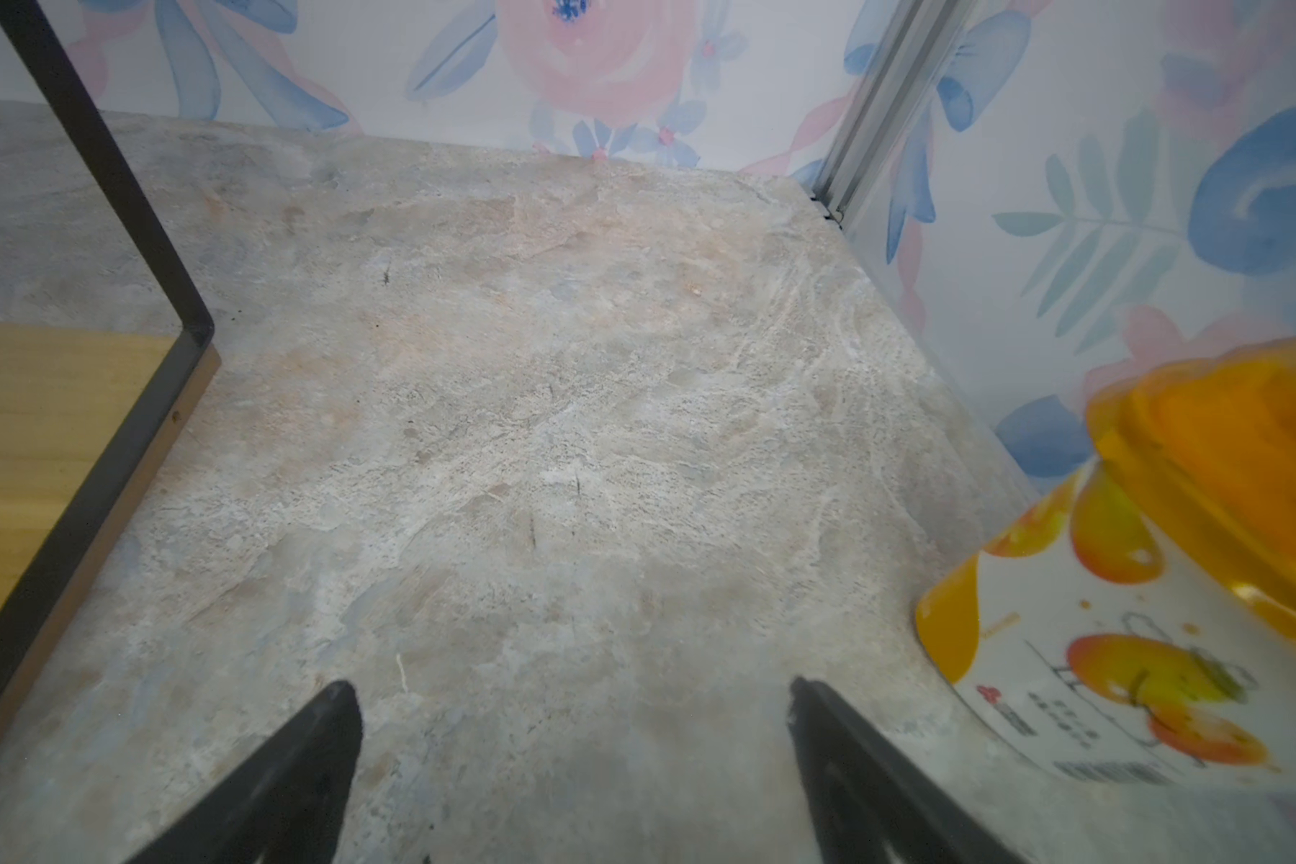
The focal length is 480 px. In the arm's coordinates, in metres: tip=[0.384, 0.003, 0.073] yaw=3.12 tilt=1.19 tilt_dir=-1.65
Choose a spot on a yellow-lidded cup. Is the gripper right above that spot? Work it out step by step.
Yellow-lidded cup: pixel (1134, 584)
Where the gripper would land: (544, 765)
Gap right in the picture ~ 0.131 m
Gap up in the picture ~ 0.024 m
Picture right, in the arm's axes = (cos(yaw), sin(yaw)) = (cos(3.12), sin(3.12)) = (-1.000, 0.022)
Picture up, in the arm's axes = (-sin(yaw), cos(yaw)) = (-0.022, -1.000)
Move = gap right * picture right + gap up * picture up = 0.131 * (-1.000, 0.022) + 0.024 * (-0.022, -1.000) = (-0.132, -0.021) m
Goal = tip + move = (0.384, 0.003) + (-0.132, -0.021) = (0.252, -0.018) m
Length of the move = sqrt((-0.132)**2 + (-0.021)**2) = 0.134 m
Lined up (within 0.02 m)? 0.134 >= 0.02, so no
